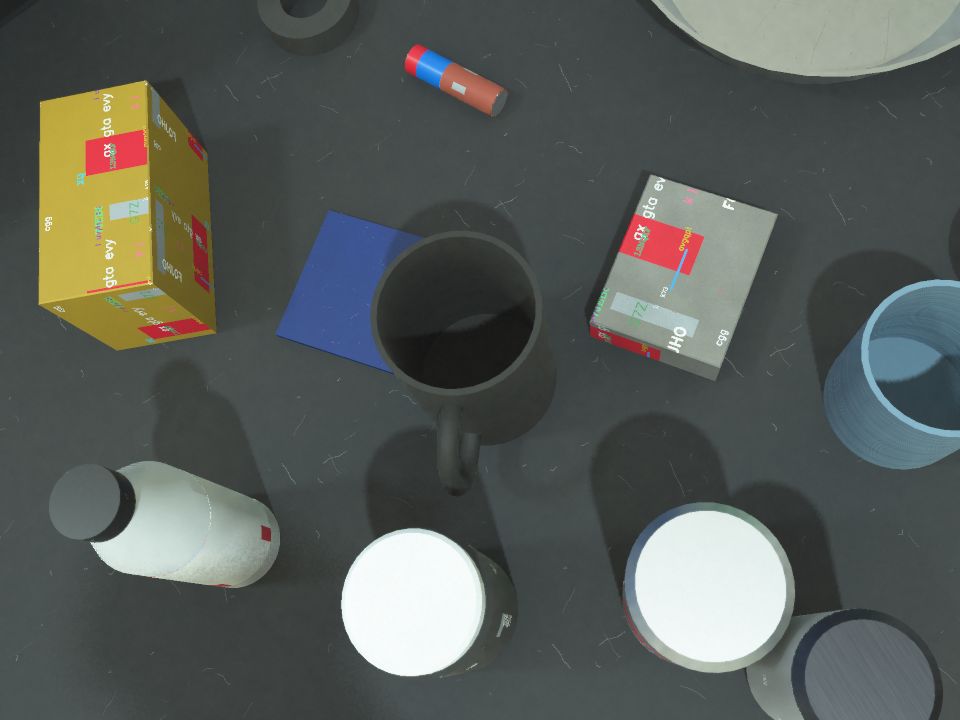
1. I need to know if the spot at [46, 444] is closer than 400 mm to the camera. Answer yes or no.
No
2. How far back from the lens is the spot at [859, 597]? No need to be exact.
It's 478 mm away.
3. Order the spot at [846, 624] and the box near [682, 276] by distance to the camera: which is closest?
Pretty sure it's the spot at [846, 624].
4. Would you say the bottle near [166, 523] lies more than 800 mm from where the camera is? Answer yes or no.
No
5. Of the spot at [556, 229] and the spot at [751, 593], which lies nearer to the camera?
The spot at [751, 593] is closer.
6. Estimate the real-world distance between the jar near [427, 605] and the box near [682, 276]. No need to be exact.
About 234 mm, straight-line.
7. From the camera's point of view, is the spot at [719, 386] or the jar near [427, 605] farther away?
Looks like the spot at [719, 386].
8. Length of the straight line joining the spot at [556, 229] and the bottle near [166, 523]? No need to be exact.
Looks like 276 mm.
